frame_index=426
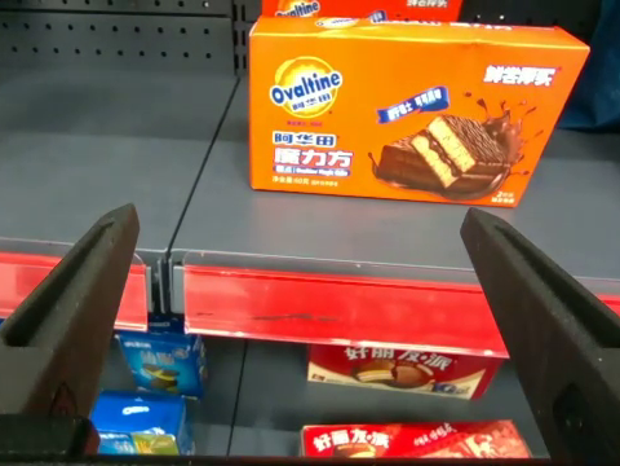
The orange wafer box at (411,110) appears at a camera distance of 249 mm.
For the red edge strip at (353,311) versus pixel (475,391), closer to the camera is the red edge strip at (353,311).
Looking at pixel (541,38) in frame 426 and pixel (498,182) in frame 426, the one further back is pixel (498,182) in frame 426.
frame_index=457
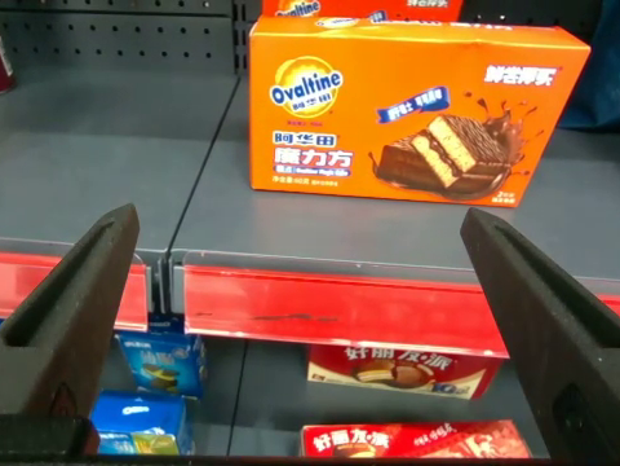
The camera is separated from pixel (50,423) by 57 mm.
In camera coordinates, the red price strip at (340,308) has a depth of 242 mm.
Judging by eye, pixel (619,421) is 71 mm from the camera.
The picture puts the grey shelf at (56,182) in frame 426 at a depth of 283 mm.
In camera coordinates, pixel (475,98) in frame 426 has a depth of 243 mm.
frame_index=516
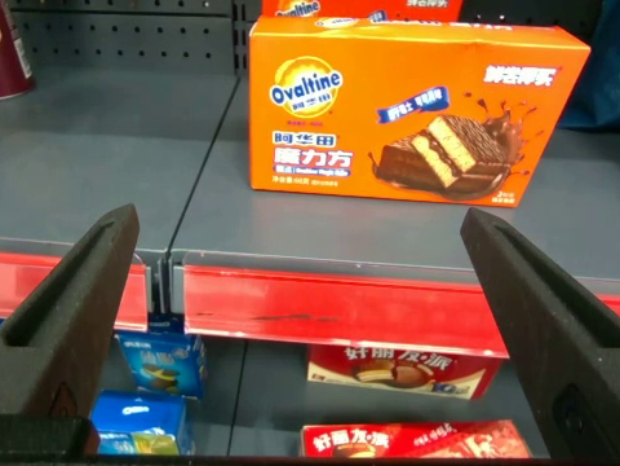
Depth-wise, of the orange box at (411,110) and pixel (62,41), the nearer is the orange box at (411,110).
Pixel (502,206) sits 284 mm from the camera.
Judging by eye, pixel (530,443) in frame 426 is 592 mm from the camera.
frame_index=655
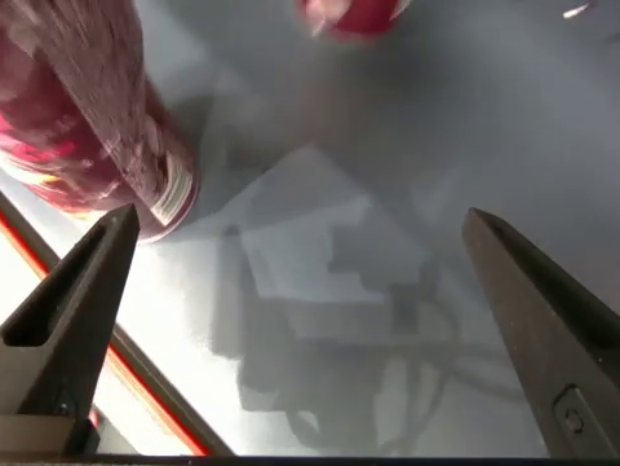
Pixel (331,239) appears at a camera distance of 220 mm.
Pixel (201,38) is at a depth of 241 mm.
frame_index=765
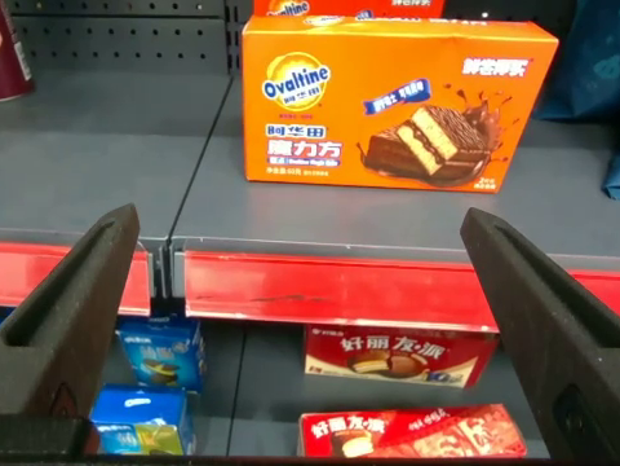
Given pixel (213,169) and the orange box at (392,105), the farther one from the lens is pixel (213,169).
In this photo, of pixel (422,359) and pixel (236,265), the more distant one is pixel (422,359).
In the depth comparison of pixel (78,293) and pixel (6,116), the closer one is pixel (78,293).
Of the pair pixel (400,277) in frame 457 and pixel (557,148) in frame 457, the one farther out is pixel (557,148) in frame 457.
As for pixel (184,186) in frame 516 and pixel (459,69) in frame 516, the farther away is pixel (184,186) in frame 516.
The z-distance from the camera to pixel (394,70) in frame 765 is 253 mm.
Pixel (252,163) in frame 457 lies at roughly 272 mm from the camera.
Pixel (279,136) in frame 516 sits 260 mm from the camera.
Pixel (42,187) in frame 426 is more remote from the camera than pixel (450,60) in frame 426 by 45 mm.
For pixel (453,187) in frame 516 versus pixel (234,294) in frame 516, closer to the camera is pixel (234,294) in frame 516.
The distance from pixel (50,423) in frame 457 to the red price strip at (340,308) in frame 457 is 193 mm.
